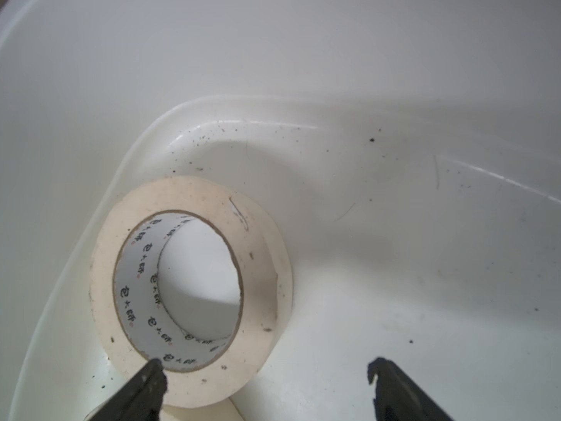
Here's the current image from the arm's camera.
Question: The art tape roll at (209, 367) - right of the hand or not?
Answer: no

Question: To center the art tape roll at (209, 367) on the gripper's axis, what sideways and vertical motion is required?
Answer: 1.3 in left, 1.2 in down

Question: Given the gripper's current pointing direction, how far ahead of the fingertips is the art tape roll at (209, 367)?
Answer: approximately 1.0 in

